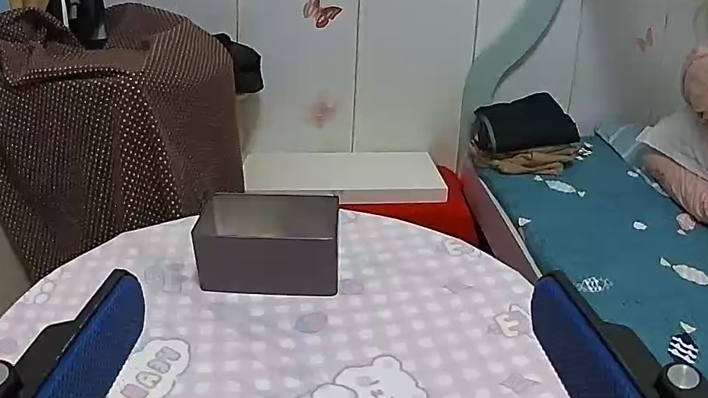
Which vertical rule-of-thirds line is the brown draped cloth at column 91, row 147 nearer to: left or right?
Left.
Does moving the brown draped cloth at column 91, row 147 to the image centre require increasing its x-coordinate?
Yes.
